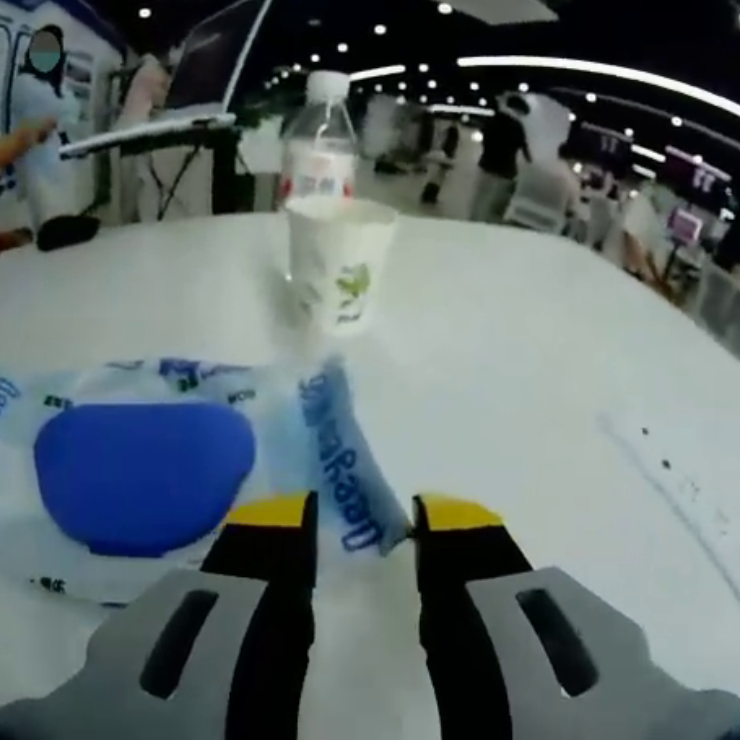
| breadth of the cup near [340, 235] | 57 millimeters |
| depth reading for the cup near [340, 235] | 181 millimeters |
